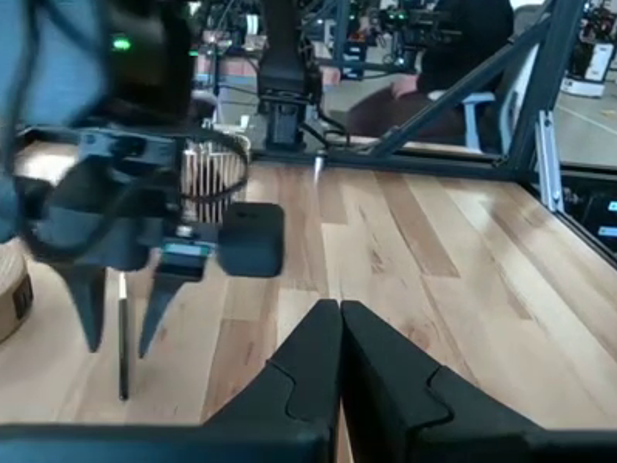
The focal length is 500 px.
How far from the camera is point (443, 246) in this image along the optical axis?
54.5 cm

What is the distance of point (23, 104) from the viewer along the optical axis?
0.204 m

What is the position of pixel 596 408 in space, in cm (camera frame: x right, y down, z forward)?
(19.7, 12.1, 34.1)

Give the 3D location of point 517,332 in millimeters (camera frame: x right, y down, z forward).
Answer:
(172, 83, 413)

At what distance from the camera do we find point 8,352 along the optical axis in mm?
330

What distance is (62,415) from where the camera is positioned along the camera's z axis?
28.9 centimetres

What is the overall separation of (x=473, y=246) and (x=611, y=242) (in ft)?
1.412

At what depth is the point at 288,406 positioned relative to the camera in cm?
6.1

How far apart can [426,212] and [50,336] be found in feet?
1.453

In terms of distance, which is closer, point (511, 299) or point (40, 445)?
point (40, 445)

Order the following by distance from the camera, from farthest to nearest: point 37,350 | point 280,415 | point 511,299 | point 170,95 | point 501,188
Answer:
point 501,188 → point 511,299 → point 37,350 → point 170,95 → point 280,415

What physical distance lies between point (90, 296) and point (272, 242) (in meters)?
0.118

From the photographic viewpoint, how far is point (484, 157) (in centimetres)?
81.6

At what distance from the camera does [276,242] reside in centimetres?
30.3

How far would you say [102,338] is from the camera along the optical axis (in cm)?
35.3

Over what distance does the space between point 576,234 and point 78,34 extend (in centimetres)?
59.5

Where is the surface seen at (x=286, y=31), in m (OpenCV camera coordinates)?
(-0.026, -0.241, 0.608)

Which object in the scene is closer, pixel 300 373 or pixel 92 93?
pixel 300 373

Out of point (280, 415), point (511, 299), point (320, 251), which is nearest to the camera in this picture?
point (280, 415)

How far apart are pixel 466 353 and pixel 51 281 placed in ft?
1.110

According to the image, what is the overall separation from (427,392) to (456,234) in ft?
1.758

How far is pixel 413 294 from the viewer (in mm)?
450

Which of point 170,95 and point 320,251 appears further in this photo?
point 320,251
